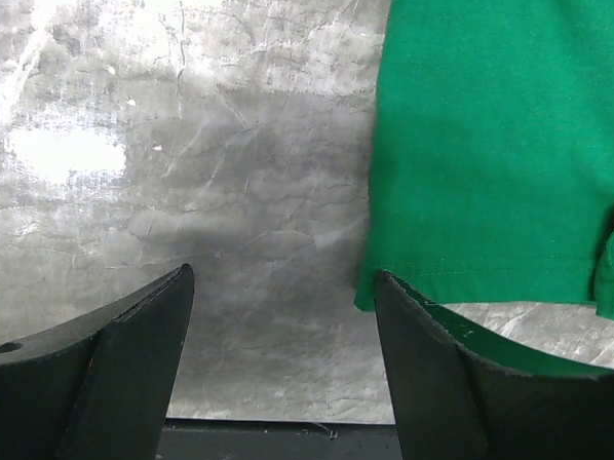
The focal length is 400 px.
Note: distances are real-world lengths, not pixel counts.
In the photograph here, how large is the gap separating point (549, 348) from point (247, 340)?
0.496 ft

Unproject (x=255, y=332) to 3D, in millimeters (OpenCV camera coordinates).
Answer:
(-22, 42, 166)

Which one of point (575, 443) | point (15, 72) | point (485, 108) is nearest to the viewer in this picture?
point (575, 443)

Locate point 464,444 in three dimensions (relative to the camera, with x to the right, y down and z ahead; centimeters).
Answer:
(2.7, 3.7, 7.0)

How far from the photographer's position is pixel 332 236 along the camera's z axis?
15.7 centimetres

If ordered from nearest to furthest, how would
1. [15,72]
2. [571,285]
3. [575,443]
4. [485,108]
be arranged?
[575,443] < [15,72] < [485,108] < [571,285]

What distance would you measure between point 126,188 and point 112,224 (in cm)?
1.4

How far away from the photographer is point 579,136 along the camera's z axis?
156 mm

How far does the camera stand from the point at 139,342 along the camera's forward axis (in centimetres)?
10.0

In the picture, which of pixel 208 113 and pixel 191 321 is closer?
pixel 208 113

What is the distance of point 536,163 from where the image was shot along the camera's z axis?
0.158m

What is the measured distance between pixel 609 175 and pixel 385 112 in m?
0.099

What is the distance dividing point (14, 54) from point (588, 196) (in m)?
0.213

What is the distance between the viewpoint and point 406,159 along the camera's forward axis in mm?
149

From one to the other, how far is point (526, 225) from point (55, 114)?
7.01 inches

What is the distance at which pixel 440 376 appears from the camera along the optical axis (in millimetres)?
81

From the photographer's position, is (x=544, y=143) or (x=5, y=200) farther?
(x=544, y=143)

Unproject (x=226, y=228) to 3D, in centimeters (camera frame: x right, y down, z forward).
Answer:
(-3.0, -0.1, 14.8)

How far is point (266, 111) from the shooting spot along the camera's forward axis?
135 mm

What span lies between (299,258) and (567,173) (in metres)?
0.112

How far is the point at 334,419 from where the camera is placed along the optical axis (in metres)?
0.193

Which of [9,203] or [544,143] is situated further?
[544,143]

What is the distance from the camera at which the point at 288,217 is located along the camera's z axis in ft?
0.494
